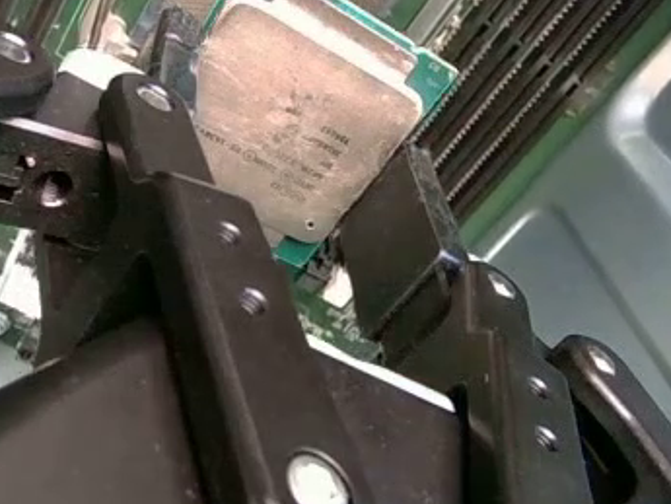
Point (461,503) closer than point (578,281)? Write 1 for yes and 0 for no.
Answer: 1
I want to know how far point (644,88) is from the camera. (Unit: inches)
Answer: 8.4
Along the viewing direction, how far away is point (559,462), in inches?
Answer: 3.7
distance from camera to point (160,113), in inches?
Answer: 4.4
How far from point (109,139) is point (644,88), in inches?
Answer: 6.2
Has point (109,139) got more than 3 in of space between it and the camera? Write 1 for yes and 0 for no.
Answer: 1
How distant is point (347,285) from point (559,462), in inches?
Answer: 5.2
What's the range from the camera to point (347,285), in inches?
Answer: 8.7
